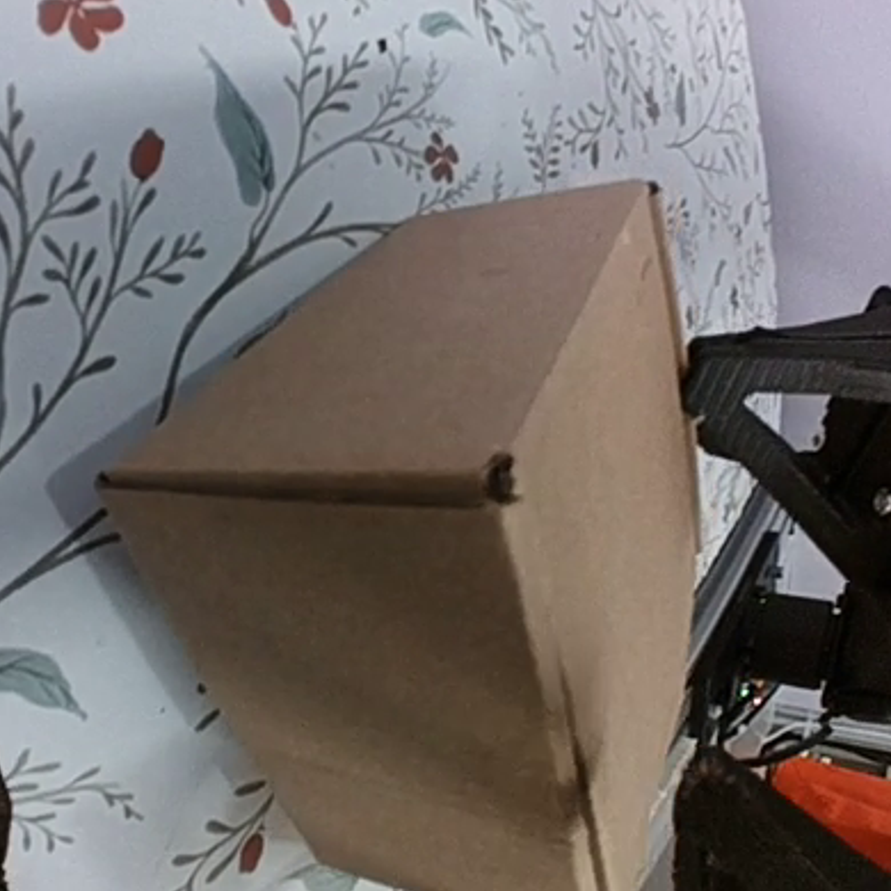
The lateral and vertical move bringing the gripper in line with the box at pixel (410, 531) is 0.7 cm to the right and 4.2 cm up.
